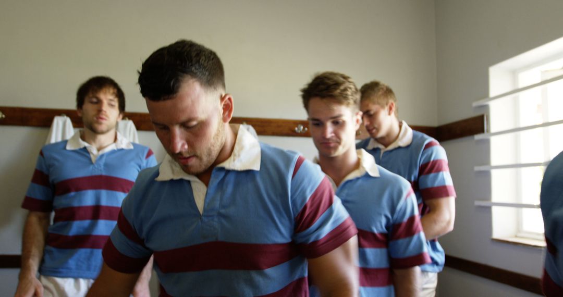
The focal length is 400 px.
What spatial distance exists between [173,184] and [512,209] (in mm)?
2442

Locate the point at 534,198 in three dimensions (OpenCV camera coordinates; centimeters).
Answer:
(163, 32, 260)

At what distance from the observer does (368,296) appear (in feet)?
4.27

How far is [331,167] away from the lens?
157cm

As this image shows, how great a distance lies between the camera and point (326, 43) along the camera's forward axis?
3.12 meters

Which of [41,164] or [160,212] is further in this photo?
[41,164]

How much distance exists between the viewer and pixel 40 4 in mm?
2553

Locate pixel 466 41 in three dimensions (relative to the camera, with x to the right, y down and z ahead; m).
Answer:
(1.33, -0.77, 2.91)

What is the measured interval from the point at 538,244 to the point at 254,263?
2053mm

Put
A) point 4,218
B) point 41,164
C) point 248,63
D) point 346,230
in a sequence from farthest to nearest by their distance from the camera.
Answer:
point 248,63 → point 4,218 → point 41,164 → point 346,230

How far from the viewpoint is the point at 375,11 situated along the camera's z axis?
3.25 meters

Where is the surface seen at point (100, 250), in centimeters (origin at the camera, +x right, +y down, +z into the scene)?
(-83, 47, 184)

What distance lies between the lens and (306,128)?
2.97 metres

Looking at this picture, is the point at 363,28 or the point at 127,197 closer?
the point at 127,197

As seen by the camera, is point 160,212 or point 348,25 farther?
point 348,25

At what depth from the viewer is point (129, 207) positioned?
3.56 feet

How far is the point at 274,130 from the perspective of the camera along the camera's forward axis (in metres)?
2.90

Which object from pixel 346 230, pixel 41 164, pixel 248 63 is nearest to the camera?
pixel 346 230

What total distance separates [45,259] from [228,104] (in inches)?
55.5

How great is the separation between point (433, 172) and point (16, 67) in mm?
2492

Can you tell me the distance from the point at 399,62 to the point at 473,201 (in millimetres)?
1223

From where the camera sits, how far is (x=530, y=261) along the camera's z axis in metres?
2.26

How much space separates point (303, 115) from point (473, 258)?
153cm
